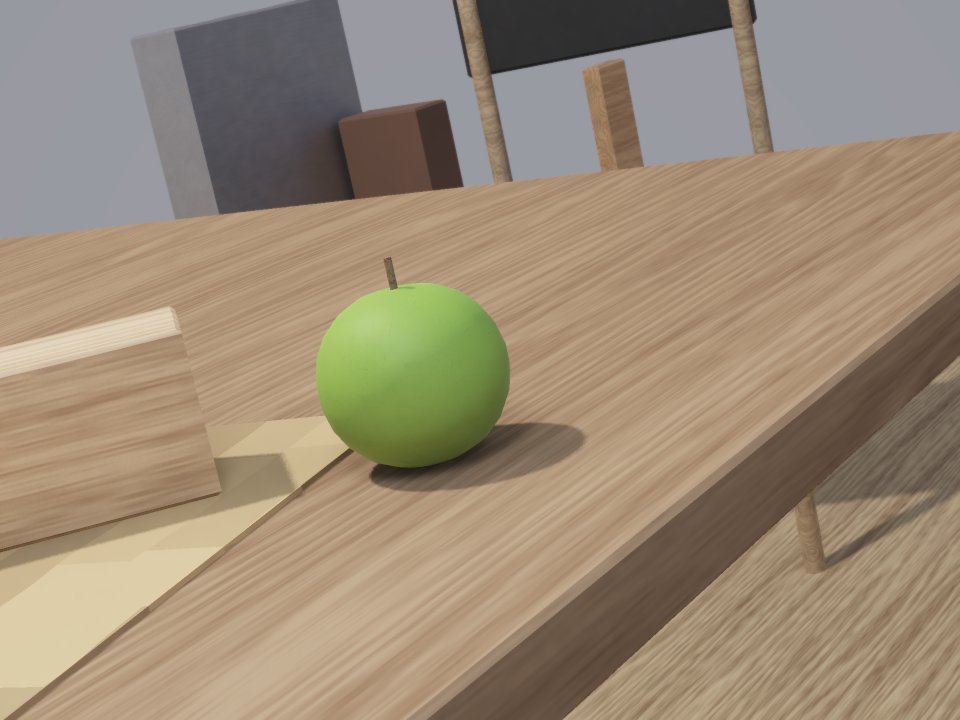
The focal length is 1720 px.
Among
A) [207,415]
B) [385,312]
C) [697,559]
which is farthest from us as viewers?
[207,415]

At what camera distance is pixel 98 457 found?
1.777ft

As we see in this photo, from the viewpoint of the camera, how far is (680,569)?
45.9 cm

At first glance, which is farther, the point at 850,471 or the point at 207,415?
the point at 850,471

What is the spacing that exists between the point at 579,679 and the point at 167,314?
0.723 feet

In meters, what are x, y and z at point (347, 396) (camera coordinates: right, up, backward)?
(-0.040, -0.011, -0.520)

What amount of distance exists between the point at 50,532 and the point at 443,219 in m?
0.53

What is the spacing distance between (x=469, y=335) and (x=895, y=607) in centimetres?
162.9

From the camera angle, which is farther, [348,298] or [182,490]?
[348,298]

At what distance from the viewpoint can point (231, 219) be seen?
4.092 ft

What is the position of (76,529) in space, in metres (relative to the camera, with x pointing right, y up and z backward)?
(-0.128, -0.054, -0.545)

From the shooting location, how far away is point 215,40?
2.48 meters

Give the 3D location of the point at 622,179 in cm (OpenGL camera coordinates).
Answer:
(8.6, 10.9, -104.3)

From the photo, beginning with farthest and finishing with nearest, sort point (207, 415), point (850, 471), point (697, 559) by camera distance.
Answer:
point (850, 471) → point (207, 415) → point (697, 559)

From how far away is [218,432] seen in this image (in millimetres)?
634

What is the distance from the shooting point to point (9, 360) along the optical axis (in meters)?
0.55

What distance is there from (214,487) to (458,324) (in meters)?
0.10

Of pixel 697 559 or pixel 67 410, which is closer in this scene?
pixel 697 559

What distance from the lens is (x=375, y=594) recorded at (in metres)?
0.44

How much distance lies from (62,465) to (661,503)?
0.20 meters

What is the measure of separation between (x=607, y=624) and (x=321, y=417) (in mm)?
219

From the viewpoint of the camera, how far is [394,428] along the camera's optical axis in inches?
20.39

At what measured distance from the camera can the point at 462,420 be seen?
1.709 feet
